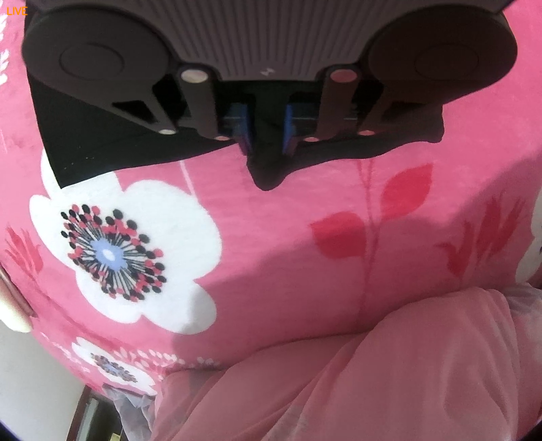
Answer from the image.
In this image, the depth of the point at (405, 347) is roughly 5.8 inches.
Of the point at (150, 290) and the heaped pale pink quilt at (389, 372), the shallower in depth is the heaped pale pink quilt at (389, 372).
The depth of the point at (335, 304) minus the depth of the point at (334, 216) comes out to 1.8 inches.
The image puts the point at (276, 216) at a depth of 7.7 inches.
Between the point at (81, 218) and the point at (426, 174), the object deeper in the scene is the point at (81, 218).
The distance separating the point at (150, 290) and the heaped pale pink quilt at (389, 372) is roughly 9.4 inches.
